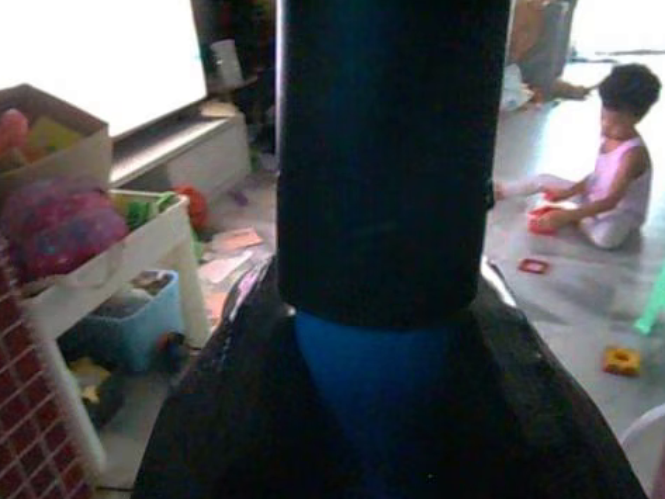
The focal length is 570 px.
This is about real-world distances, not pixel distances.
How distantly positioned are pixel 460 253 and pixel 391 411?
0.064 feet

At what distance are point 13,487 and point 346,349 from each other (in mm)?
1021

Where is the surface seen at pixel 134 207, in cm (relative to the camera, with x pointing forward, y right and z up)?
(127.0, -44.2, 9.4)

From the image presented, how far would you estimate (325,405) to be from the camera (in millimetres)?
65

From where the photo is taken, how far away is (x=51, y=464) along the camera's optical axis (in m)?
0.949

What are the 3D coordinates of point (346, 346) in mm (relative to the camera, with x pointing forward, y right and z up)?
(63, 2, -11)

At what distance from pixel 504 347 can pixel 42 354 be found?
0.992m

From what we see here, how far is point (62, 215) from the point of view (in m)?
1.004

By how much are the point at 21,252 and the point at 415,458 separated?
105.3cm

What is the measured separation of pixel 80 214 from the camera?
3.373 ft

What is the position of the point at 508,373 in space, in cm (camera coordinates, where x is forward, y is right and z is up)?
(6.7, 2.0, -1.4)

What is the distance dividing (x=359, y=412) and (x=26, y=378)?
0.971 metres

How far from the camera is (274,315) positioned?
0.069m

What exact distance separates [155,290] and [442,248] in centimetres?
141.8

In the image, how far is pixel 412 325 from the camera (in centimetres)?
6.2

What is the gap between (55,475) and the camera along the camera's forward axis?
961mm

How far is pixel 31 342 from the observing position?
2.922 feet

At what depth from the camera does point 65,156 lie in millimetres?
1144
